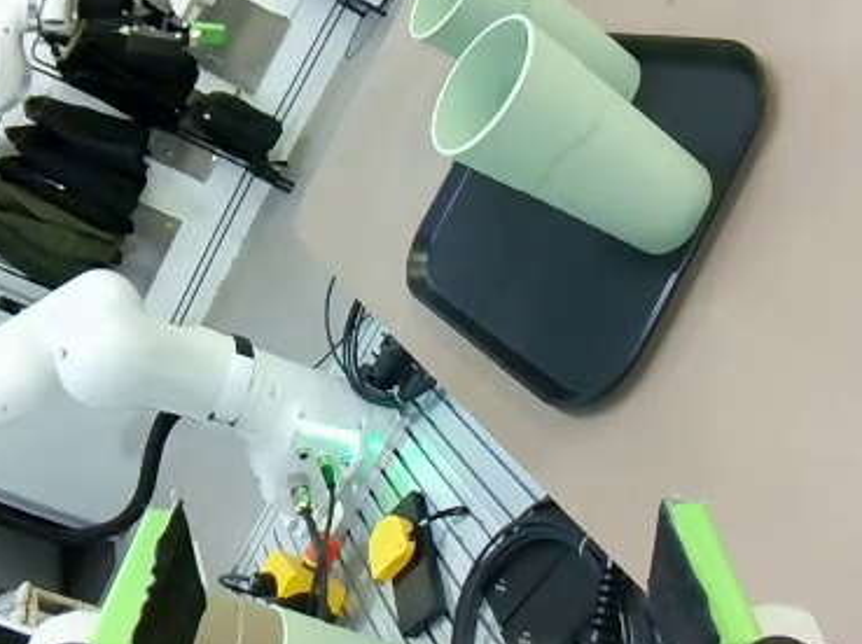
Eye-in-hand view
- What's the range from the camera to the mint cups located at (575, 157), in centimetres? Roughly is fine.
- 44 centimetres
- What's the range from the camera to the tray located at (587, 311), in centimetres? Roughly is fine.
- 56 centimetres
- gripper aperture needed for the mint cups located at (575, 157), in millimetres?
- 76 millimetres
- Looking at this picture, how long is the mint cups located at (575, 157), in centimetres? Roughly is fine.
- 17 centimetres
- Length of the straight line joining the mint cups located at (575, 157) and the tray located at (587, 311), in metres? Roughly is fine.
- 0.15 metres
